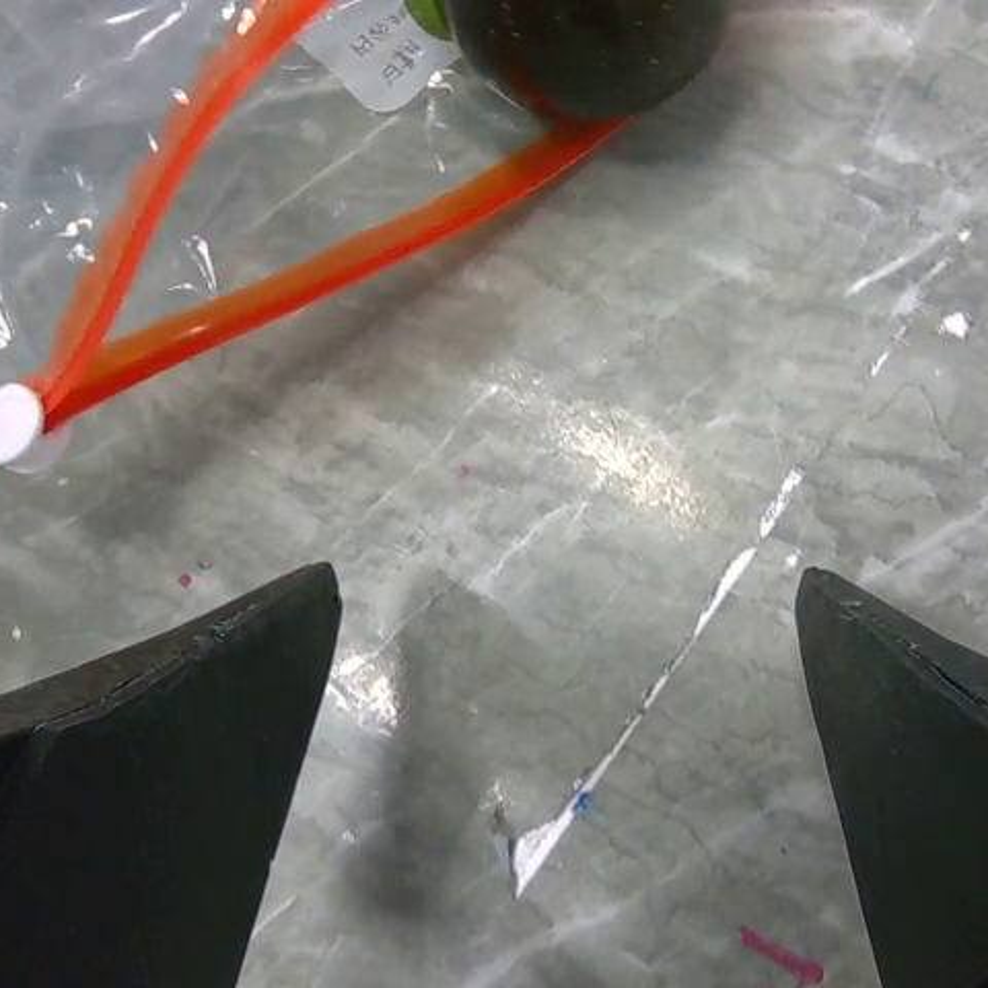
The sideways direction that takes the gripper toward the white label at (367, 42) is left.
In the image, the white label at (367, 42) is, relative to the dark round toy fruit at (587, 60), on the left.
